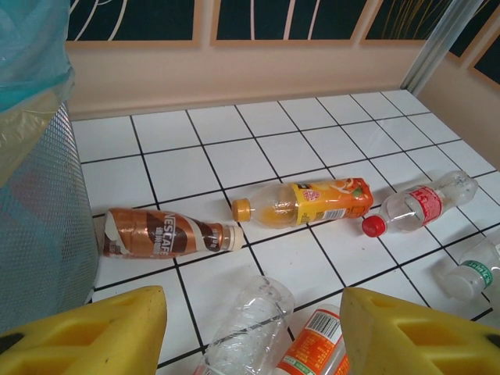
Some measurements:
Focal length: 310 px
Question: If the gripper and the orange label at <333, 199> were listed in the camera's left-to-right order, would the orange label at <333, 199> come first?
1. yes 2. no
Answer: 2. no

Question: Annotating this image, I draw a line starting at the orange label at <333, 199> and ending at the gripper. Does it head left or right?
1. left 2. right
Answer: 1. left

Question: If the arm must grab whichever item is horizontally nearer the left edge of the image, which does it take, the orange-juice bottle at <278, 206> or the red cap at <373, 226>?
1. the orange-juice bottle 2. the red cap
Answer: 1. the orange-juice bottle

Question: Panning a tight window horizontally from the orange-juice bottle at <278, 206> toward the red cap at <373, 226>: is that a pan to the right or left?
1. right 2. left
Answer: 1. right

